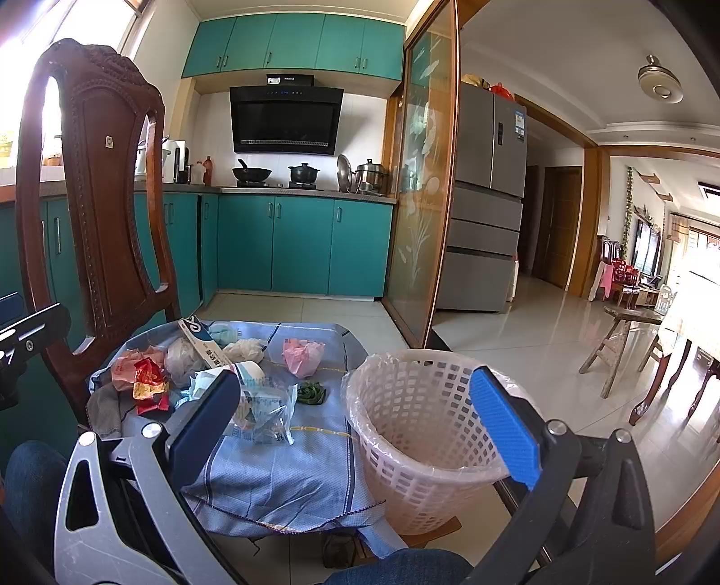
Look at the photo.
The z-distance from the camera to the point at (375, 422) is seventeen inches.
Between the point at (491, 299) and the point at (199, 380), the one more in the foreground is the point at (199, 380).
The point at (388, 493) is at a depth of eleven inches.
